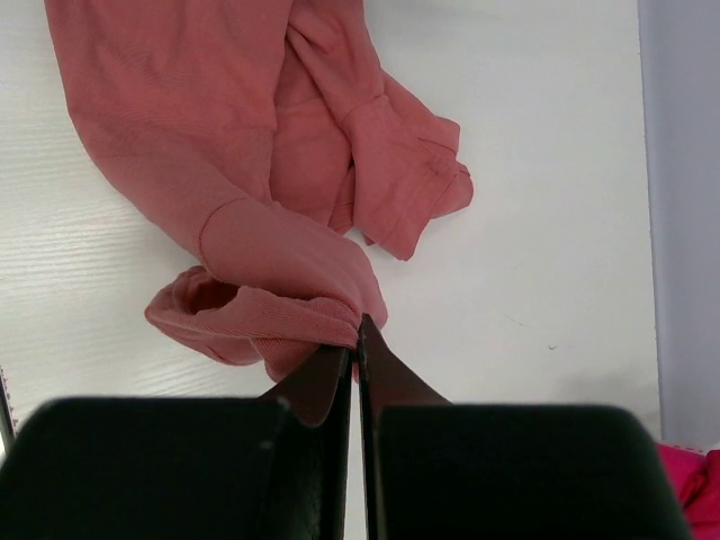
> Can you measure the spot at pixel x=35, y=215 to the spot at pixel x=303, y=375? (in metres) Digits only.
0.288
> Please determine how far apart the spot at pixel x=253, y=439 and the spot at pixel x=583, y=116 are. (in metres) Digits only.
0.583
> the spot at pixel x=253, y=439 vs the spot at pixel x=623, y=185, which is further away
spot at pixel x=623, y=185
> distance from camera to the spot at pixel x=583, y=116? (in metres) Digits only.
0.512
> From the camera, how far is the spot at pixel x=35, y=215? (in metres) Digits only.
0.288
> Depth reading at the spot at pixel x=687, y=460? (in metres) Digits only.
0.423
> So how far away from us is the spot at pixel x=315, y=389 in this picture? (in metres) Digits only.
0.084
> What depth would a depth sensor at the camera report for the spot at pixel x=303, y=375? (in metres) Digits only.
0.093
